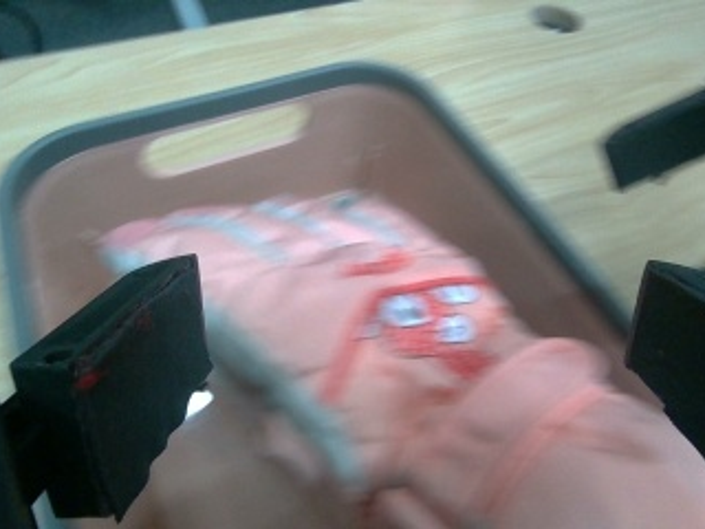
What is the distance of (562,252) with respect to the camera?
0.590 feet

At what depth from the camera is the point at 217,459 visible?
0.216 m

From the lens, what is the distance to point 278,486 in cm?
21.2

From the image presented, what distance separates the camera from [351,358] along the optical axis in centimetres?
14.7

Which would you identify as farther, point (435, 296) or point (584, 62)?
point (584, 62)

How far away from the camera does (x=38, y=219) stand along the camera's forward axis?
0.208 meters

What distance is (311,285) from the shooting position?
0.160 metres

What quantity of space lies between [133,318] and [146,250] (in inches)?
4.70

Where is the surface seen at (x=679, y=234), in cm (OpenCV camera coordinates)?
(22.2, -2.0, 31.4)

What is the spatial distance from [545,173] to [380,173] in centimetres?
14.3

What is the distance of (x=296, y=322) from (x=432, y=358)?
0.045 m

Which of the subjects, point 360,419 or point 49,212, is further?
point 49,212

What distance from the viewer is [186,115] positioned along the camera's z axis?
0.219m

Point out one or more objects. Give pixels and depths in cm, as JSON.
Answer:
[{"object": "glove", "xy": [402, 331], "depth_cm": 15.2}]

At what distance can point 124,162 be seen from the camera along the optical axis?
0.223 meters

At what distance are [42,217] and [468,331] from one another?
0.611 feet

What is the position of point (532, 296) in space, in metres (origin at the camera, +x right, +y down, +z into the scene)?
(0.074, 0.013, 0.193)

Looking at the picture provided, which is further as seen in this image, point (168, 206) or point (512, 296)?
point (168, 206)
